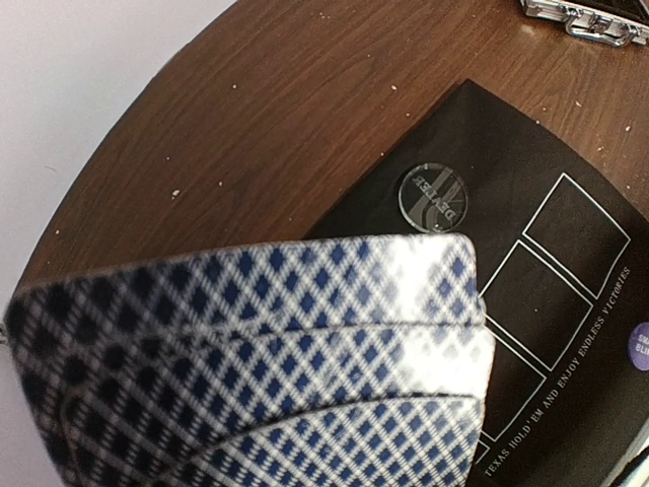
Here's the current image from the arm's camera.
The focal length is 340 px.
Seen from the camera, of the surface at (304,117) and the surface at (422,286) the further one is the surface at (304,117).
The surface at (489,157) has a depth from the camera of 0.28 m.
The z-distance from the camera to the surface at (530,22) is 0.31 m.
